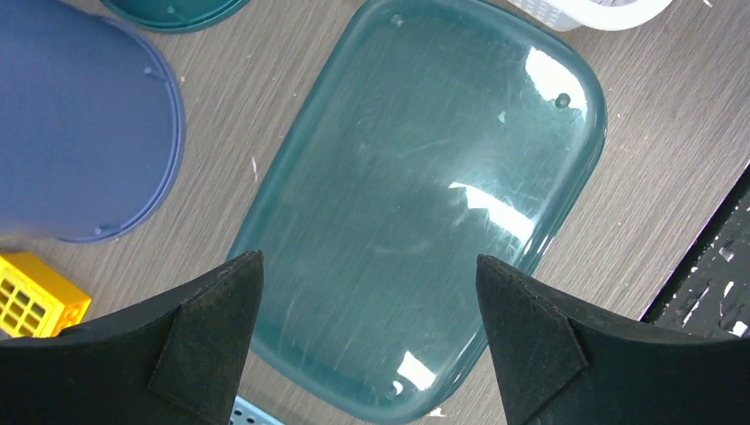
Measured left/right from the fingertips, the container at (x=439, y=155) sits 5 cm right.
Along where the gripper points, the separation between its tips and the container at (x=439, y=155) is 12 cm.
